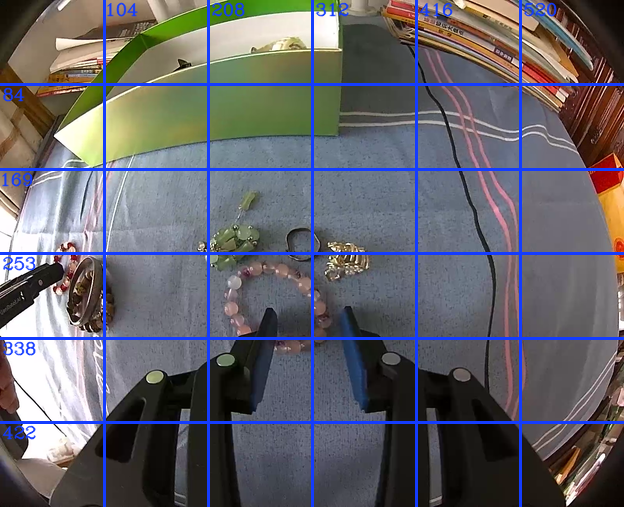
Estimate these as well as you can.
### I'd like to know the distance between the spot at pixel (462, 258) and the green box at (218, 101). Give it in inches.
Approximately 7.4 inches.

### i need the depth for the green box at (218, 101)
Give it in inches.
Approximately 5.0 inches.

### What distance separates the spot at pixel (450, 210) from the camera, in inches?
Approximately 5.5 inches.

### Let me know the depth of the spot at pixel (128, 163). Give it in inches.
Approximately 6.9 inches.

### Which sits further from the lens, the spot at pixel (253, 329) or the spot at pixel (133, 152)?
The spot at pixel (133, 152).

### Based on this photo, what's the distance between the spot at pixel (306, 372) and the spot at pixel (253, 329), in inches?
Approximately 1.5 inches.

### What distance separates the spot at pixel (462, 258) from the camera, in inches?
Approximately 5.2 inches.

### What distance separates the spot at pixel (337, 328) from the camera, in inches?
Approximately 5.0 inches.

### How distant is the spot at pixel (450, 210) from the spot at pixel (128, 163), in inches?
Approximately 11.0 inches.

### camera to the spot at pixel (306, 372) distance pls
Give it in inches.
Approximately 4.8 inches.

